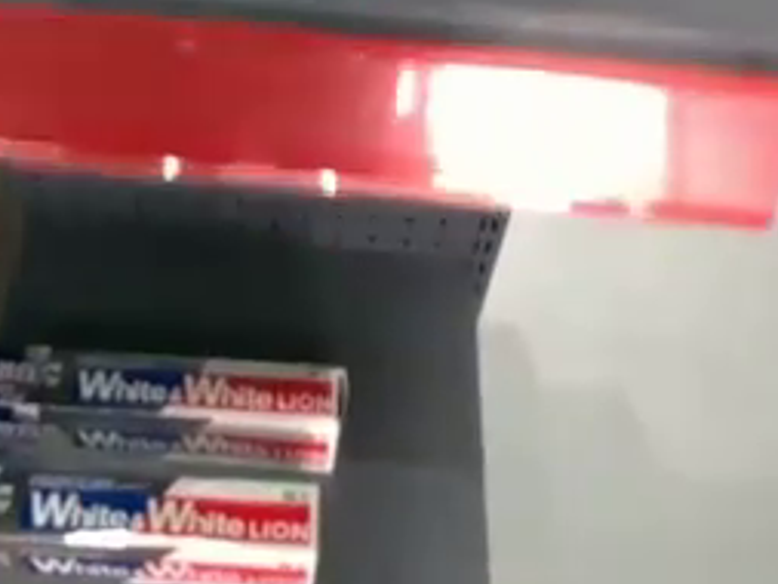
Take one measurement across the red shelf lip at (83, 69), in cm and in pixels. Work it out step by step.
Physical size ≈ 4.2 cm
Endpoints: (75, 167), (88, 11)
Size in the image = √((88 − 75)² + (167 − 11)²) = 157 px
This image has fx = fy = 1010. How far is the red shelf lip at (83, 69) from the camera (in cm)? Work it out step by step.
Distance = focal length × physical size / size in the image = 1010 × 4.2 / 157 = 27.0 cm
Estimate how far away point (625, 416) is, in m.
1.514
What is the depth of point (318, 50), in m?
0.255
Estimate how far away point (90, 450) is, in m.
0.597
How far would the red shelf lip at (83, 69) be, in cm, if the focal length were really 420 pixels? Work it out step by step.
Distance = focal length × physical size / size in the image = 420 × 4.2 / 157 = 11.2 cm
